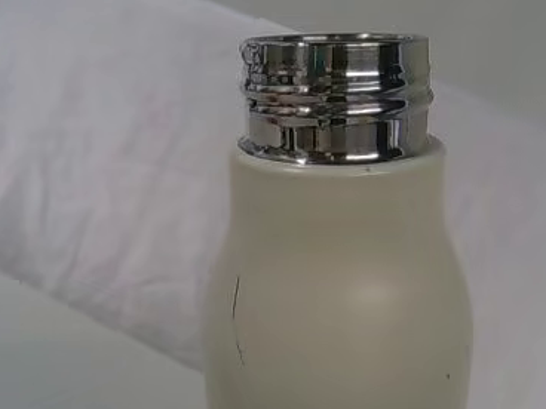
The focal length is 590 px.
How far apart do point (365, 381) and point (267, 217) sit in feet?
0.135

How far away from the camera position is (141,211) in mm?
607

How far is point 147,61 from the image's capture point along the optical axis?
59.0 cm

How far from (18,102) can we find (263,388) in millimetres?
602

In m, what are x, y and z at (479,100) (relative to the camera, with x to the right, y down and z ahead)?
(0.172, -0.087, 0.484)

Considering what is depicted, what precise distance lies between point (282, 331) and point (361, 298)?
1.8cm

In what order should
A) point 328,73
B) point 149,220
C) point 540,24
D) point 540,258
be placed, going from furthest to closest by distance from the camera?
point 540,24 → point 149,220 → point 540,258 → point 328,73

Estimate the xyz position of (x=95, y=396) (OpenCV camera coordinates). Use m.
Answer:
(-0.136, 0.148, 0.447)

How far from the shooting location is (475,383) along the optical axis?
0.499 meters

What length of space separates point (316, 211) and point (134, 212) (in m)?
0.514

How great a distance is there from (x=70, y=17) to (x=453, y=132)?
396 millimetres

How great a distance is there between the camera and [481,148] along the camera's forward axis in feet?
1.582

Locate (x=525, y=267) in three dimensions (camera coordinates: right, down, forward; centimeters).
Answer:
(21.4, 5.3, 47.7)

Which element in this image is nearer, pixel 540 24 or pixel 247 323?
pixel 247 323

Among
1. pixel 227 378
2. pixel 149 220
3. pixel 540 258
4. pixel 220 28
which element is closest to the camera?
pixel 227 378

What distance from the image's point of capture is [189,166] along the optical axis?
1.911ft

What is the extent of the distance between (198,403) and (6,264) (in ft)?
1.050

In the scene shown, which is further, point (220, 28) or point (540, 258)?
point (220, 28)

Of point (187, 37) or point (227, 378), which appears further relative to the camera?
point (187, 37)

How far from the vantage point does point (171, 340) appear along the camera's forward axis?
1.996 ft

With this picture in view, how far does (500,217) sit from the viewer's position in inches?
18.91

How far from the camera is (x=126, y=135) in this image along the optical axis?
0.605 meters

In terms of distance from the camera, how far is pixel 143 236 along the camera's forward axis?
60.9 centimetres
